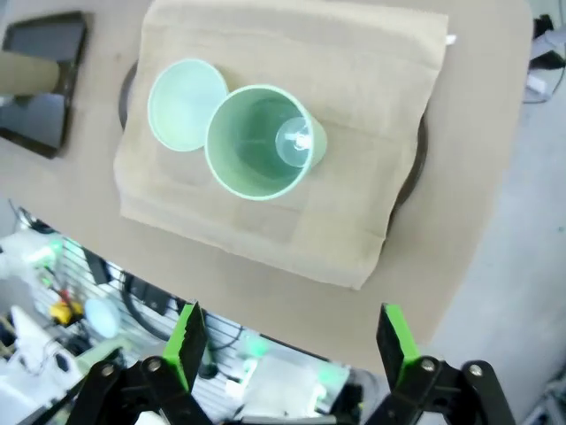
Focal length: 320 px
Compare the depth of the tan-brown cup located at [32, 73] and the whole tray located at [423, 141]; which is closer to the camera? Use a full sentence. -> Of the tan-brown cup located at [32, 73] and the whole tray located at [423, 141], the camera is closer to the whole tray.
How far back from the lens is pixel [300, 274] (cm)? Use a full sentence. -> The distance between the lens and pixel [300, 274] is 43.1 cm.
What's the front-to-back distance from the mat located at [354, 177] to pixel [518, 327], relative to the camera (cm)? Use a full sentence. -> In this image, pixel [518, 327] is behind the mat located at [354, 177] by roughly 76.8 cm.
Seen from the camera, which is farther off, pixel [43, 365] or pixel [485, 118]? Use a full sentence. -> As for pixel [43, 365] and pixel [485, 118], the farther away is pixel [43, 365].
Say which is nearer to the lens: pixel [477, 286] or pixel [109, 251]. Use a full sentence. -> The nearer to the camera, of pixel [477, 286] and pixel [109, 251], is pixel [109, 251].
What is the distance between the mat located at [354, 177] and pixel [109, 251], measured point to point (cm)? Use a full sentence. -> The mat located at [354, 177] and pixel [109, 251] are 44.1 cm apart.
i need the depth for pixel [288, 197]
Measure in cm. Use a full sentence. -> Pixel [288, 197] is at a depth of 40.0 cm.
